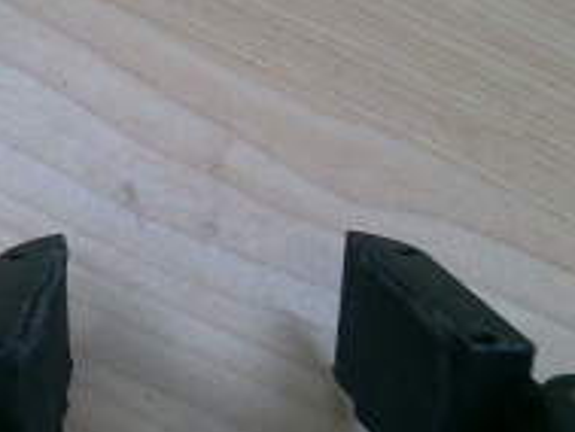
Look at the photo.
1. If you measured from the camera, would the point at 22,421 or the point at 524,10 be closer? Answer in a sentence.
The point at 22,421 sits closer.
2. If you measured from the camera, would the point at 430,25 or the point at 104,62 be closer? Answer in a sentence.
The point at 104,62 sits closer.
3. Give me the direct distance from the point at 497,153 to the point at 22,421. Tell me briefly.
About 11.3 centimetres, straight-line.
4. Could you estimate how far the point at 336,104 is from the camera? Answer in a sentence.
That's 14.2 centimetres.
